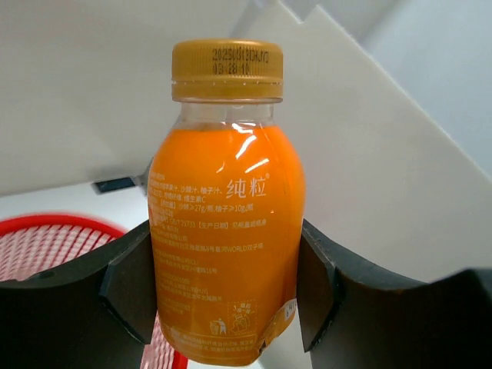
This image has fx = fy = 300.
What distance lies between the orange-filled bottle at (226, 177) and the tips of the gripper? 63 millimetres away.
